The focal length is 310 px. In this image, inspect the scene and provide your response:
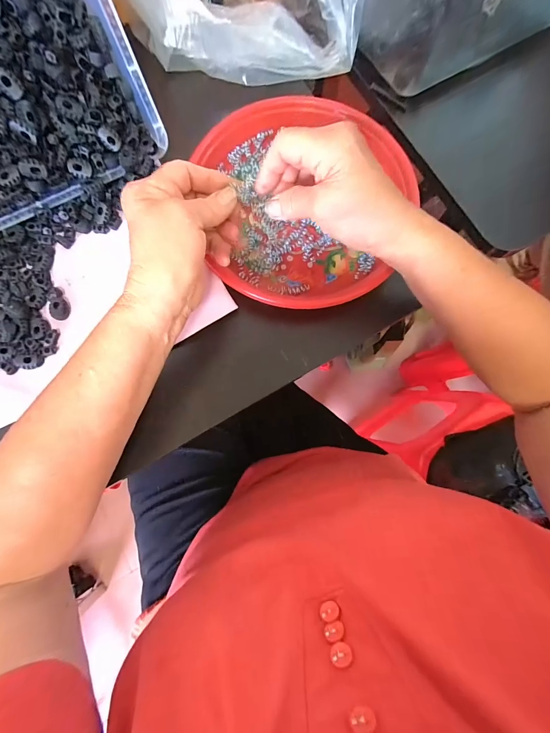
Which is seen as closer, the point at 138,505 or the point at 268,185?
the point at 268,185

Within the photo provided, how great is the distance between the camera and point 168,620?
22.1 cm

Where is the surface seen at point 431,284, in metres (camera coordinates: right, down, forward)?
(0.125, -0.066, 0.247)

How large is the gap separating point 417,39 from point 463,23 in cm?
4.5

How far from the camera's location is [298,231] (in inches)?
12.99

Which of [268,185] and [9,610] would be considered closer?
[9,610]

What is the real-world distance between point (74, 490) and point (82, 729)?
123 mm

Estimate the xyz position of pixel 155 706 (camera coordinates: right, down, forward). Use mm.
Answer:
(-65, 185, 167)

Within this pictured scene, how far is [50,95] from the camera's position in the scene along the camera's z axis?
0.292 m

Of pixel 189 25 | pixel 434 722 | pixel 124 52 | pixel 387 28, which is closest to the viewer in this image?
pixel 434 722

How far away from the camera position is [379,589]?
19.3 cm

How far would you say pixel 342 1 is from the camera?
33.3cm

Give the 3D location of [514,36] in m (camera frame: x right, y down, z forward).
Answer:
(0.276, -0.380, 0.354)

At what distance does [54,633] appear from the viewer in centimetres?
20.0

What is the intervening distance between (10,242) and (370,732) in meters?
0.469

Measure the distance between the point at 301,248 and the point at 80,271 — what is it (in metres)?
0.236

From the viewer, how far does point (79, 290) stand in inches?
12.76

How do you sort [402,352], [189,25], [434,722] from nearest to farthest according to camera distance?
[434,722], [189,25], [402,352]

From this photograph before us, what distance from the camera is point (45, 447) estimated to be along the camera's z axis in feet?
0.653

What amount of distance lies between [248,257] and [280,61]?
23.7 cm

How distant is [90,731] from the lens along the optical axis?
165 mm

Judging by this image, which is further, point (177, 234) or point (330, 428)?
point (330, 428)

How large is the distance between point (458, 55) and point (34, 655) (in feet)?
2.134
